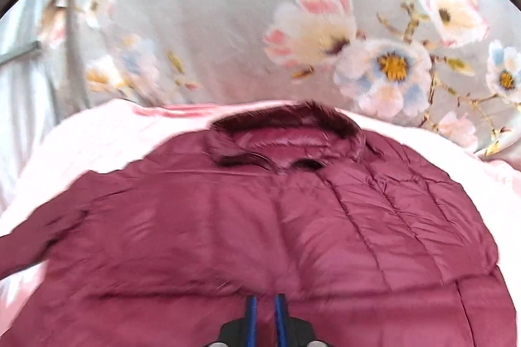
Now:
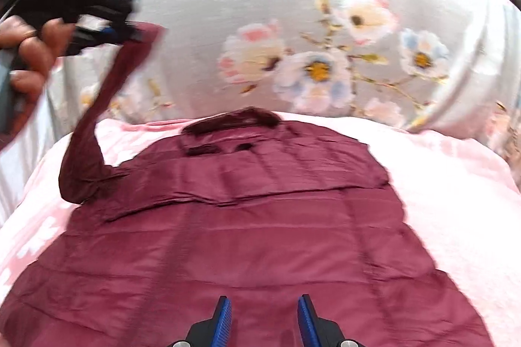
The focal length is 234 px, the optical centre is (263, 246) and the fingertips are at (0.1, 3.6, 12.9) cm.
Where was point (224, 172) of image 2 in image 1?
[284, 223]
